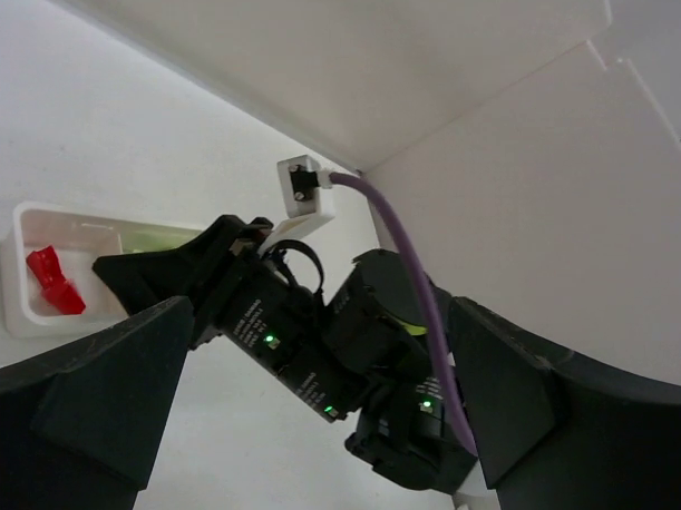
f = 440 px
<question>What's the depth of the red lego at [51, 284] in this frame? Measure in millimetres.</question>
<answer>It's about 359 millimetres away.</answer>
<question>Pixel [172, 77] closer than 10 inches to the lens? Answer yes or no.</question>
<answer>No.</answer>
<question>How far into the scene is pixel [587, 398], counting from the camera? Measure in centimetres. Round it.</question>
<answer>7 centimetres from the camera.</answer>
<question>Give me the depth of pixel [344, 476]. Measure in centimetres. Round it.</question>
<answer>It's about 56 centimetres away.</answer>
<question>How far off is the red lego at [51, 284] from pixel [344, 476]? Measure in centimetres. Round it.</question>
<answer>Best guess: 41 centimetres.</answer>
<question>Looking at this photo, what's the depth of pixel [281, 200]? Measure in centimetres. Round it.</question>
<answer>70 centimetres from the camera.</answer>
